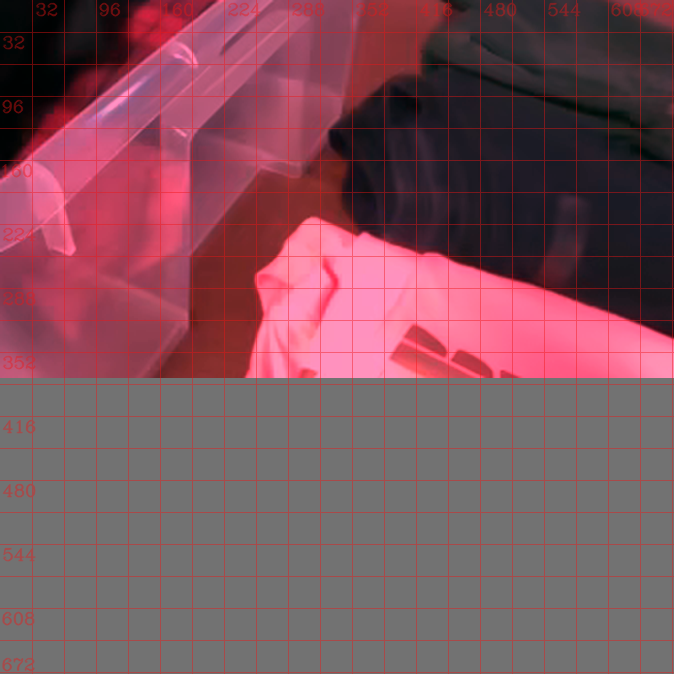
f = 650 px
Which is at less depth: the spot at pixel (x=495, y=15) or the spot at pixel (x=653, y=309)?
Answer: The spot at pixel (x=653, y=309).
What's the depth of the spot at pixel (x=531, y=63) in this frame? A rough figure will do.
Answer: 36 centimetres.
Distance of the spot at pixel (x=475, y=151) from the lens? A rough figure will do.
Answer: 30 centimetres.
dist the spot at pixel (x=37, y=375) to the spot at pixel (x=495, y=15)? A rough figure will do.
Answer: 31 centimetres.
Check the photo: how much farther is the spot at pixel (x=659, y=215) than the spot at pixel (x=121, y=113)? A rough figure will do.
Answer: 13 centimetres.
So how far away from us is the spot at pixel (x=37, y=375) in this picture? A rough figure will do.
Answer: 18 centimetres.
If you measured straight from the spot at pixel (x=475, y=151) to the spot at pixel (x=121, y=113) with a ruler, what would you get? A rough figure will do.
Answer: 19 centimetres.
